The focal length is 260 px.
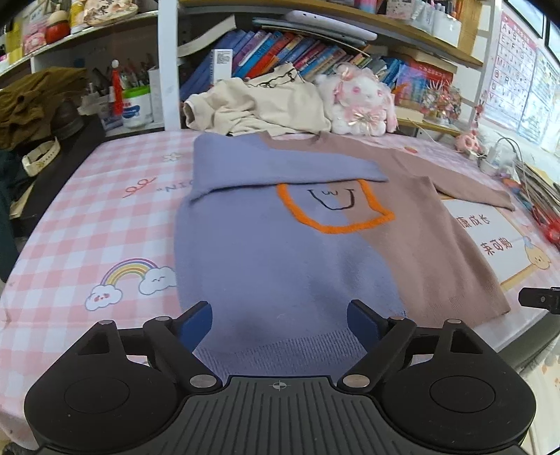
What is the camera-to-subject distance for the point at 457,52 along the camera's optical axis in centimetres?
49.7

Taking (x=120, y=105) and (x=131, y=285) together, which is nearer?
(x=131, y=285)

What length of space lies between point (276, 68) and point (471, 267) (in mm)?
591

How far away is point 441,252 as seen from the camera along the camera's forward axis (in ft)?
0.918

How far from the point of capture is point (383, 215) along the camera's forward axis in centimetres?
32.3

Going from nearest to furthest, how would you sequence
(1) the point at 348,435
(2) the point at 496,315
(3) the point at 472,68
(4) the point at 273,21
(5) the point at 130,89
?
(1) the point at 348,435 < (2) the point at 496,315 < (4) the point at 273,21 < (5) the point at 130,89 < (3) the point at 472,68

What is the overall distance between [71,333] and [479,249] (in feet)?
1.661

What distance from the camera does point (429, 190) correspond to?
0.369m

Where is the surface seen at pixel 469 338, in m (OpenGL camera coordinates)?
(0.069, -0.035, -0.072)

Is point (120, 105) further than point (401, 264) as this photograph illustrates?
Yes

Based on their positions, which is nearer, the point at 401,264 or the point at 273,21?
the point at 401,264

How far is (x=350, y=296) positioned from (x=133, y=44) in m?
0.870

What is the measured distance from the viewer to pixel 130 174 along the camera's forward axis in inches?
14.79

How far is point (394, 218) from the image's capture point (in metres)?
0.319

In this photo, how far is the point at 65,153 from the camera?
359mm

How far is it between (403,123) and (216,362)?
761 millimetres

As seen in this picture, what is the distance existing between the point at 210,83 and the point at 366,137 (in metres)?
0.389

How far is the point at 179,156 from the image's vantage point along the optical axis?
1.387 feet

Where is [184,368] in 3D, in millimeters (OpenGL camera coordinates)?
(-27, -35, -64)

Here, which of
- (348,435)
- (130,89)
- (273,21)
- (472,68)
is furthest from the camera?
(472,68)

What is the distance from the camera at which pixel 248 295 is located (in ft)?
0.717

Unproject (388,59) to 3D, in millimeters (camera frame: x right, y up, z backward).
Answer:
(324, 549, -598)

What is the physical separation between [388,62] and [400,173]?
466 mm
